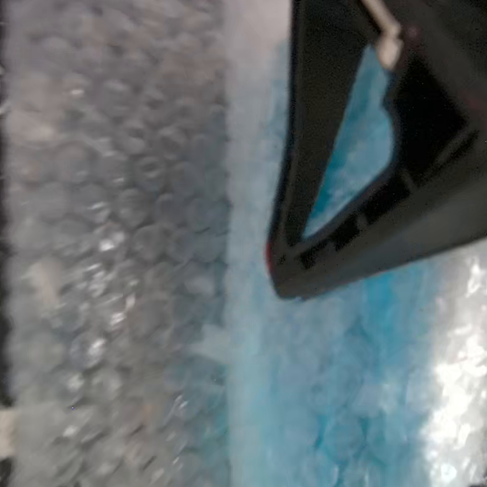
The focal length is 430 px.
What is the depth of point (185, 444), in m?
0.149
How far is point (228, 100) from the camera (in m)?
0.146
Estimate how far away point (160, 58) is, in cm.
14.1
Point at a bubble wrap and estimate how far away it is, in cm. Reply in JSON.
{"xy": [118, 209], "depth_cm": 14.0}
